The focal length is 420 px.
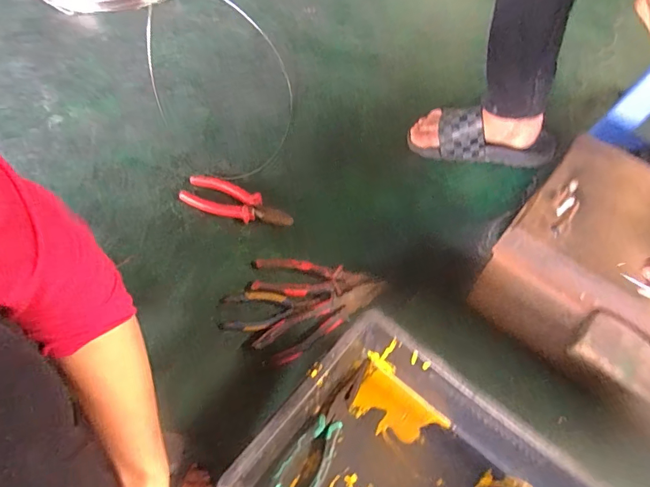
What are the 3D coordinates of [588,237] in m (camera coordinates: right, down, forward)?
(0.295, -0.007, 0.473)

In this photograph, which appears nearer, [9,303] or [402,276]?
[9,303]

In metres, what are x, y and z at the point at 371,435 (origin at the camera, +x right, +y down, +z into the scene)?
(0.058, 0.243, 0.535)

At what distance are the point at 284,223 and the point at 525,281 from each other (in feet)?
1.233

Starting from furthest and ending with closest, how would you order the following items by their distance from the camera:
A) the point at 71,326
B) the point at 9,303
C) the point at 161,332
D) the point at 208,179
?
the point at 208,179
the point at 161,332
the point at 71,326
the point at 9,303

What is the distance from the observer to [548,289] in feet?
2.045

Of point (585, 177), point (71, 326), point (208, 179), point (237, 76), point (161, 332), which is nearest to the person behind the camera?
point (71, 326)

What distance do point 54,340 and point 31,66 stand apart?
0.775 meters

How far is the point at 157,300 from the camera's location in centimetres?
61.0

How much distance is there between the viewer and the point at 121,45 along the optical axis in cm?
91.7

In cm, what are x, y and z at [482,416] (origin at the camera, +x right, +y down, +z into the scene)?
(16.9, 18.6, 45.5)

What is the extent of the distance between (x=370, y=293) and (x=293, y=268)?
120 millimetres

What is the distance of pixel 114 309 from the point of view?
0.325 m

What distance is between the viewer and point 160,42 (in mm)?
914

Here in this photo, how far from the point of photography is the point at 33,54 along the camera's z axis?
83.1 centimetres

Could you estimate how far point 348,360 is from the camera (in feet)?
1.788

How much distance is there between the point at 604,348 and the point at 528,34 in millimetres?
474

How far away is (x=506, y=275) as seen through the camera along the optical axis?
0.642m

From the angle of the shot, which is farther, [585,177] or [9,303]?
[585,177]

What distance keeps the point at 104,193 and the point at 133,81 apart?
313 millimetres

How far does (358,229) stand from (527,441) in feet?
1.359

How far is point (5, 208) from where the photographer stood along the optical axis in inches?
7.97

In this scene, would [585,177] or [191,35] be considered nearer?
[585,177]
